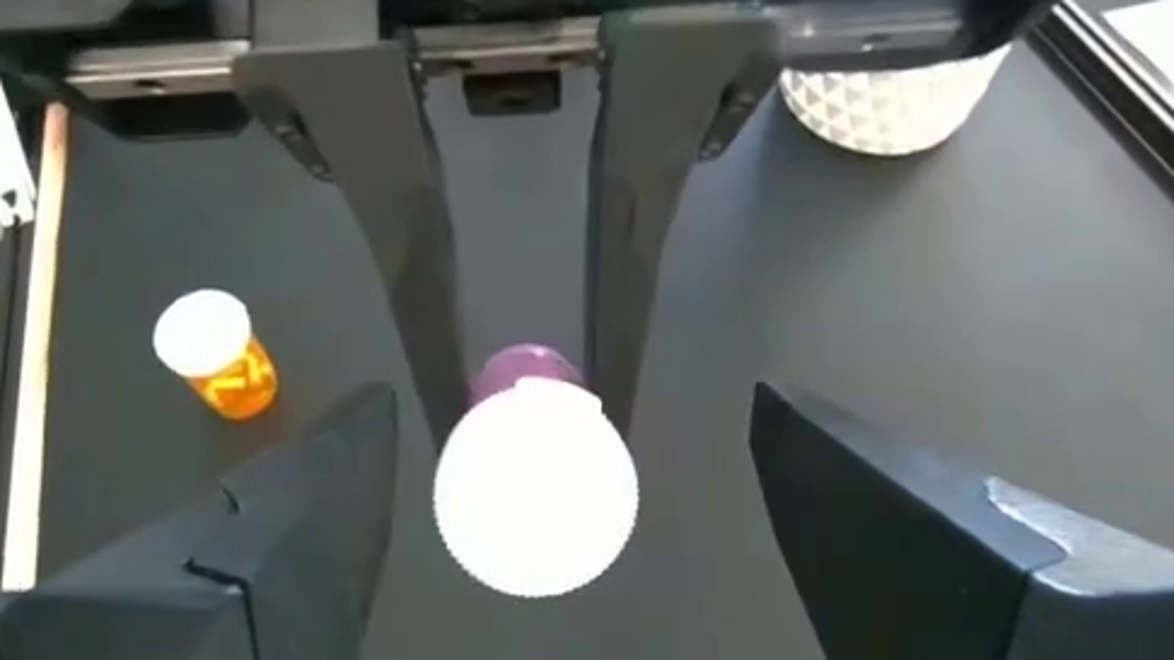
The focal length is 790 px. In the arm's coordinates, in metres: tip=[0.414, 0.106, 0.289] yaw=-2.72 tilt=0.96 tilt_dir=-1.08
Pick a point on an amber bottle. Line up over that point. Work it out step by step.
Amber bottle: pixel (216, 354)
Going straight down, the gripper lands at: (598, 428)
Offset right in the picture ≈ -0.181 m
Offset up in the picture ≈ 0.146 m
Picture right, in the arm's axes = (cos(yaw), sin(yaw)) = (cos(-2.72), sin(-2.72)) = (-0.912, -0.409)
Picture up, in the arm's axes = (-sin(yaw), cos(yaw)) = (0.409, -0.912)
Move = offset right · picture right + offset up · picture up = -0.181 · (-0.912, -0.409) + 0.146 · (0.409, -0.912) = (0.225, -0.059) m
New position = tip + move = (0.414, 0.106) + (0.225, -0.059) = (0.639, 0.047) m
Length of the move = √(0.225² + (-0.059)²) = 0.233 m
Lined up to begin with (within 0.02 m)? 0.233 ≥ 0.02, so no
